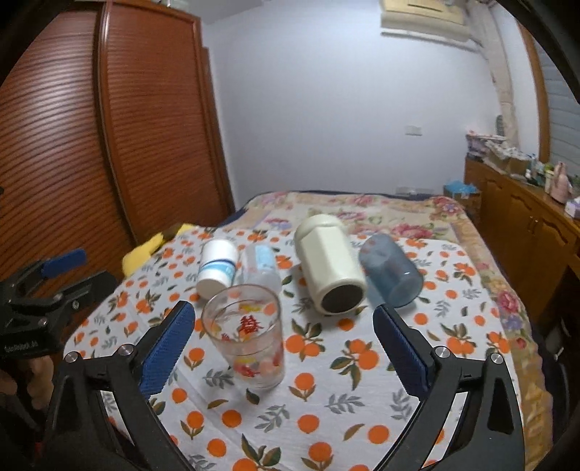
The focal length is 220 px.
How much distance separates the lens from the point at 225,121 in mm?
2143

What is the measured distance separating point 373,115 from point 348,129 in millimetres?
287

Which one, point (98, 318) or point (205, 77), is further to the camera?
point (205, 77)

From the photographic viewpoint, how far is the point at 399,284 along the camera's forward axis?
0.810 ft

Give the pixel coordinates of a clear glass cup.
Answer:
(246, 334)

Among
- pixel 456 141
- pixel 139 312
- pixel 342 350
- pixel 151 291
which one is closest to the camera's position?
pixel 342 350

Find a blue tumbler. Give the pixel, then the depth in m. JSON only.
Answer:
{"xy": [392, 273], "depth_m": 0.262}

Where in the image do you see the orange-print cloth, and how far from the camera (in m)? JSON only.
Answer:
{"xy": [344, 362], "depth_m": 0.218}

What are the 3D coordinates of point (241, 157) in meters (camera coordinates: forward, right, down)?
(2.313, -0.460, -0.911)

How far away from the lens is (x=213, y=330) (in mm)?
173

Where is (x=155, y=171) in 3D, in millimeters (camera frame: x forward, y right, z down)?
(881, -595, -317)

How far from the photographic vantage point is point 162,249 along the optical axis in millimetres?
490

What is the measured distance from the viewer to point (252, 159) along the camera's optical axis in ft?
7.53

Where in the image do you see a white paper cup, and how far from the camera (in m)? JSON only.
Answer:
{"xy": [217, 268], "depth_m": 0.318}

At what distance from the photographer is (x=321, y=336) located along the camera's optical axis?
0.26m

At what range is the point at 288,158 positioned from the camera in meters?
2.18

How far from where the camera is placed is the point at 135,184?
77.7 centimetres

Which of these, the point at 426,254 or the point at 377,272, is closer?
the point at 377,272

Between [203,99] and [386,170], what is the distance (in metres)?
1.73

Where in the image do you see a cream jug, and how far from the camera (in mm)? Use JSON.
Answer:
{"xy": [332, 268], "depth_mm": 261}

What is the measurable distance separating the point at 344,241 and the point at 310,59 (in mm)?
2141

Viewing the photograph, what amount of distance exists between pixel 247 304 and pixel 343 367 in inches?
5.06

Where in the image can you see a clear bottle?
(261, 270)
